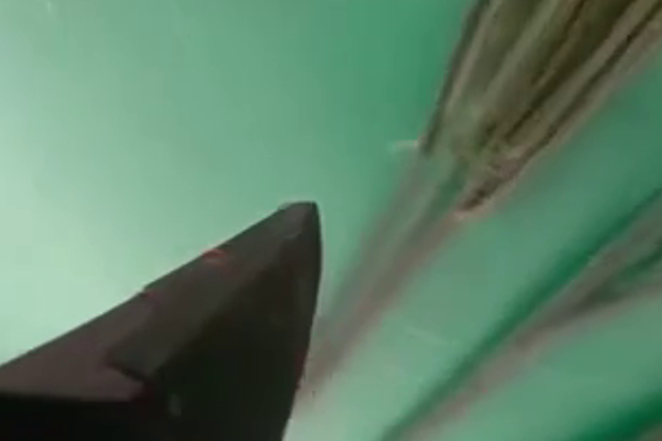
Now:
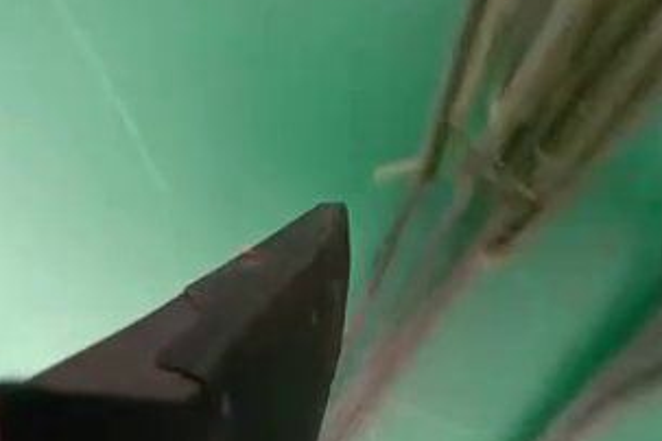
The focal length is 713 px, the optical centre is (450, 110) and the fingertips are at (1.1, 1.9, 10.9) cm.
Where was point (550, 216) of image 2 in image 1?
[512, 187]
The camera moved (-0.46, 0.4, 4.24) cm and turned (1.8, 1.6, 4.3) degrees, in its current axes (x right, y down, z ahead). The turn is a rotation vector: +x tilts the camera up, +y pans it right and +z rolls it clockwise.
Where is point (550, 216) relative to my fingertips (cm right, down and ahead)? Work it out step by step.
Same point in image 1: (512, 187)
Lens distortion: small
Without the rotation = (512, 187) rotated by (-1.8, -1.6, -4.3) degrees = (499, 205)
Shift in x = 499 - 550 = -51 px
Pixels from centre = 499 - 450 = 49 px
Depth = (focal length * move right - pixels from centre * move ahead) / shift = (713 * (-0.46) - 49 * 4.24) / (-51) = (-327.98 - 207.76) / (-51) = -535.74 / (-51) = 10.5 cm
Right of the camera = (x - centre x) * depth / focal length = (550 - 450) * 10.5 / 713 = 1.5 cm
Down from the camera = (y - centre y) * depth / focal length = (216 - 110) * 10.5 / 713 = 1.6 cm
Offset = (right, down, depth) - fingertips = (1.5, 1.6, 10.5) - (1.1, 1.9, 10.9) = (0.4, -0.3, -0.4) cm
Between the fingers? yes
